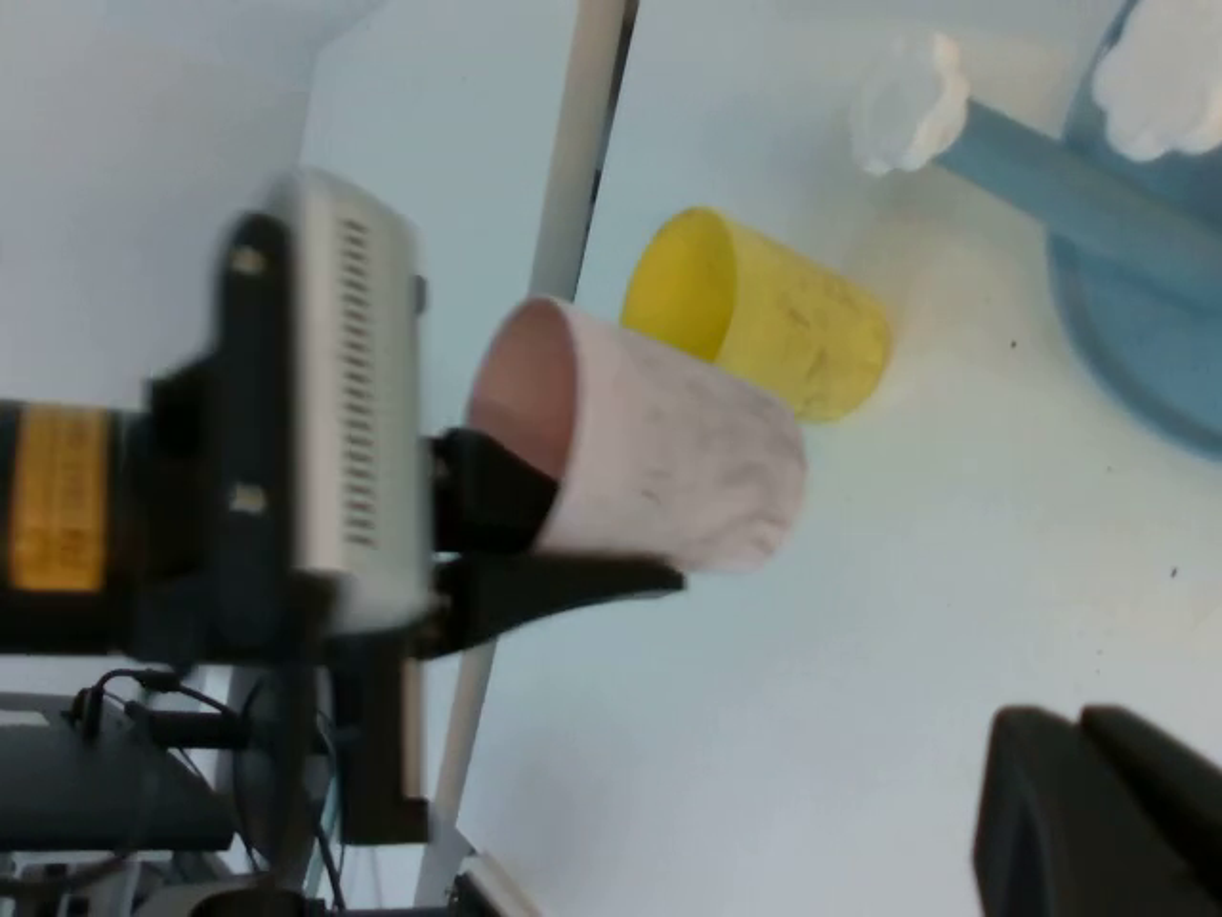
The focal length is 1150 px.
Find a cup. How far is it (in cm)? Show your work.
Position in the image: (718, 291)
Edge pixels: (644, 253), (878, 377)
Size in pixels = sqrt((878 - 644)**2 + (377 - 253)**2) = 265 px
Real size ~ 10.4 cm
Depth = focal length * real size / size in pixels = 1150 * 10.4 / 265 = 45.1 cm
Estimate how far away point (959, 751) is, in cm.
40.1
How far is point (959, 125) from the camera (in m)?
0.268
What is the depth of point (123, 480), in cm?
26.1
